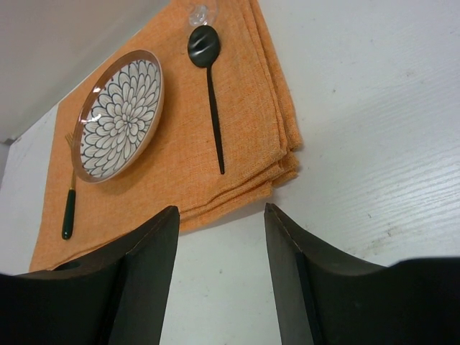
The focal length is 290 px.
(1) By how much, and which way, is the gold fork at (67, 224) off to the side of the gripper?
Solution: left: 24.6 centimetres
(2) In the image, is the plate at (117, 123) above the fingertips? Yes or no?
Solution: yes
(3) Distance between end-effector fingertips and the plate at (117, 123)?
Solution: 35.1 centimetres
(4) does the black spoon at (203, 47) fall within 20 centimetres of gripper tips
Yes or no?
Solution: no
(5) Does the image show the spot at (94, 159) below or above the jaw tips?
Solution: above
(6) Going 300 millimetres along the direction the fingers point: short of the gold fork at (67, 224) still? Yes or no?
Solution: no
